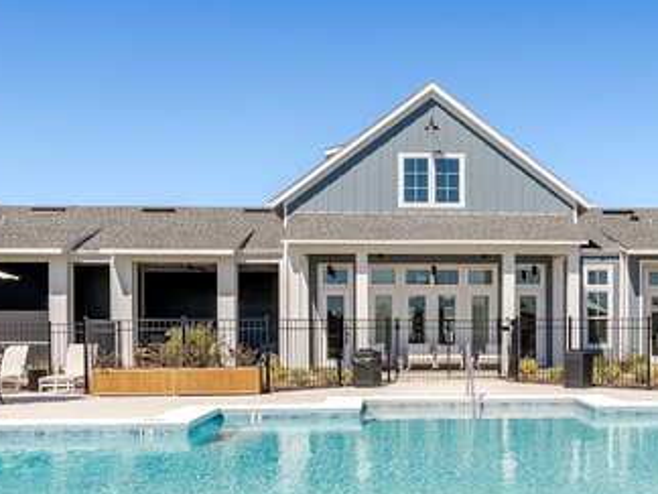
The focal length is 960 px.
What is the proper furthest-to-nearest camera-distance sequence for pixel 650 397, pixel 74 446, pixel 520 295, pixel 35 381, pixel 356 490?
1. pixel 520 295
2. pixel 35 381
3. pixel 650 397
4. pixel 74 446
5. pixel 356 490

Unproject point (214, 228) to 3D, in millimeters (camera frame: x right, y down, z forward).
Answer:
(-3443, -572, 29624)

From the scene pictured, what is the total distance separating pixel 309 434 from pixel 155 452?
2.81m

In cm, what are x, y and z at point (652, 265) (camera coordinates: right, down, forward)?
(967, 57, 2779)

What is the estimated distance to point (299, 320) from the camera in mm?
25652

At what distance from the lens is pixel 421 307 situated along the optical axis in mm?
27617

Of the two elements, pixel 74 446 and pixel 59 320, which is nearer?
pixel 74 446

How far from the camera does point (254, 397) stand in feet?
66.5

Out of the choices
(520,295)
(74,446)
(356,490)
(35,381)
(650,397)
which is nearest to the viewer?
(356,490)

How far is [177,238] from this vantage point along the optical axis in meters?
28.2

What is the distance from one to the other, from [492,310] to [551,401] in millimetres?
8458

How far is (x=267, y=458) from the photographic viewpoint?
14.4 m

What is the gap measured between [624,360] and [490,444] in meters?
11.3

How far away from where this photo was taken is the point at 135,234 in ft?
94.3

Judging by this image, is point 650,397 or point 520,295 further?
point 520,295

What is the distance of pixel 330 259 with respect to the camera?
2714 centimetres

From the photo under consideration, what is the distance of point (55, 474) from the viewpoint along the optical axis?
13.5 meters

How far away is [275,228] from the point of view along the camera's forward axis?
30.0m

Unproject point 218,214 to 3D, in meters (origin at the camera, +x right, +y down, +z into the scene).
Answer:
(-3.56, -1.08, 31.70)

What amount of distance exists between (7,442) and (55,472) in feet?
9.86

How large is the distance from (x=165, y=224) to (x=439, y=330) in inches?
361

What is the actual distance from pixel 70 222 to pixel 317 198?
8753 millimetres

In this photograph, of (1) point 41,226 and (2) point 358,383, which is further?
(1) point 41,226
